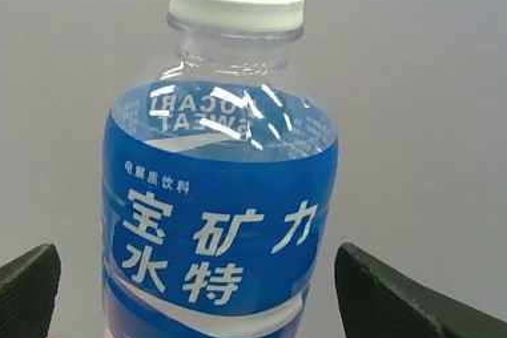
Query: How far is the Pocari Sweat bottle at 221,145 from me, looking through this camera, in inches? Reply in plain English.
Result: That's 4.5 inches.
